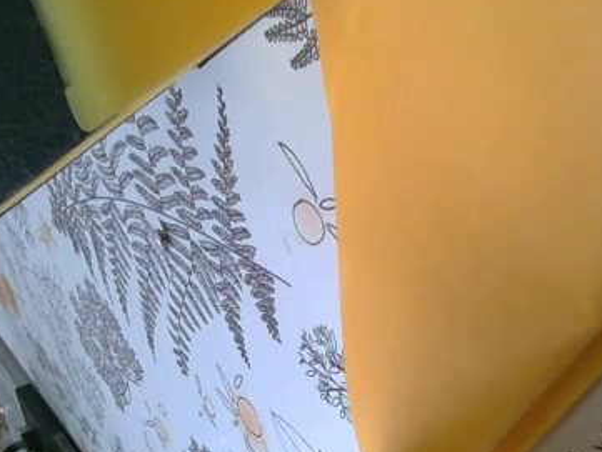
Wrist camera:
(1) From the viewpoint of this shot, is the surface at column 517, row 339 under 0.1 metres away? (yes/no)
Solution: yes
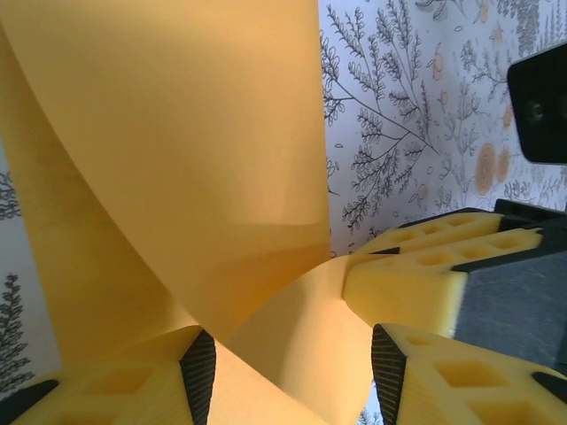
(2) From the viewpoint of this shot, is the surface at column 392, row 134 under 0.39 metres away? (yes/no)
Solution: yes
